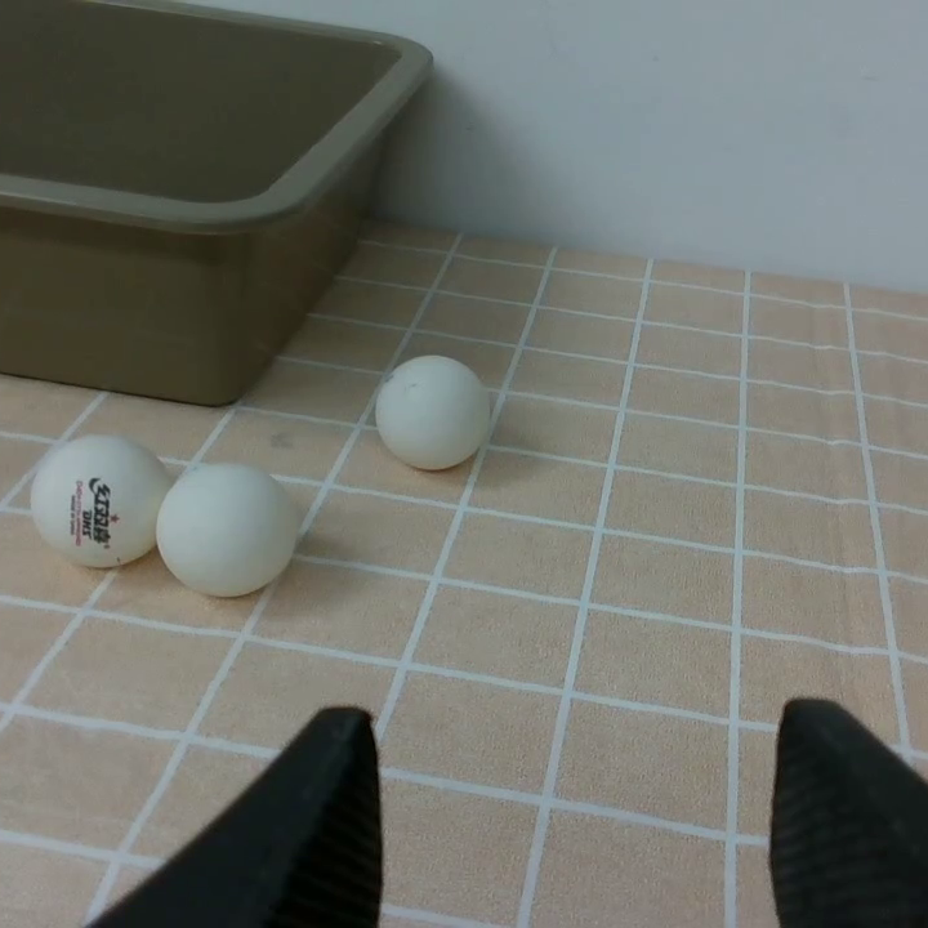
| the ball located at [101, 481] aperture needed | 3.7 cm |
